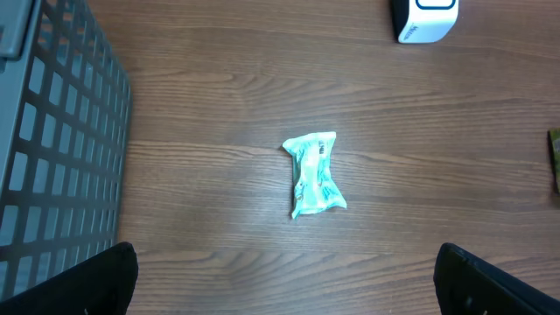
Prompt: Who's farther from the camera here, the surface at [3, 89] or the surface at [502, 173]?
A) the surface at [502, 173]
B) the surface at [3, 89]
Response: A) the surface at [502, 173]

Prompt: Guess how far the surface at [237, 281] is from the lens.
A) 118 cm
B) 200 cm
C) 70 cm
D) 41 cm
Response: D) 41 cm

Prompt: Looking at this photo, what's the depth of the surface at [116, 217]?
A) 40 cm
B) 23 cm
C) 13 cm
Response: A) 40 cm

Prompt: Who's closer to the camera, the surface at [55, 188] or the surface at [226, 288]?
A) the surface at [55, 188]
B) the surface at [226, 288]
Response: A) the surface at [55, 188]

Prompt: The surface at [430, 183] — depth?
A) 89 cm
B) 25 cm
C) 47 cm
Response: C) 47 cm

